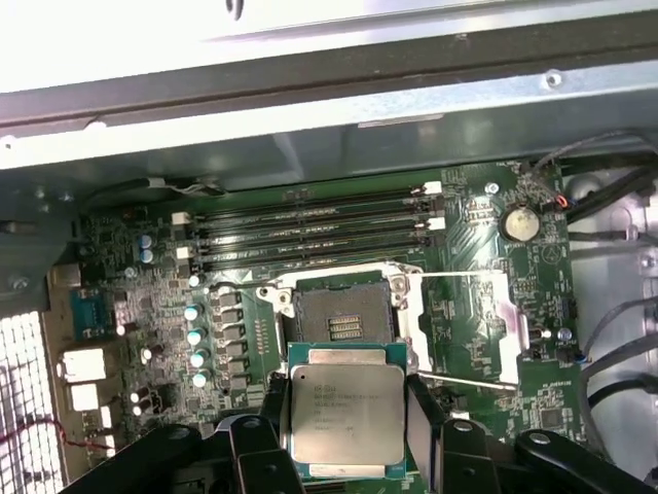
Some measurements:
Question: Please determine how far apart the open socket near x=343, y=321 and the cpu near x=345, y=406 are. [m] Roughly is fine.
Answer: 0.10 m

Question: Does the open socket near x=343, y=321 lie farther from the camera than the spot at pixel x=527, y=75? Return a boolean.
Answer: true

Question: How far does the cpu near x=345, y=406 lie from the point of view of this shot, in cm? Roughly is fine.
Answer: 15 cm

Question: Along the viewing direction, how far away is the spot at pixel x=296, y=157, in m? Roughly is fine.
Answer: 0.19 m

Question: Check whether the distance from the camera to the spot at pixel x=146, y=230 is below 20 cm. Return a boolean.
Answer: false

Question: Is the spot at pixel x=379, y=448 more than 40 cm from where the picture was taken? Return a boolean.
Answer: false

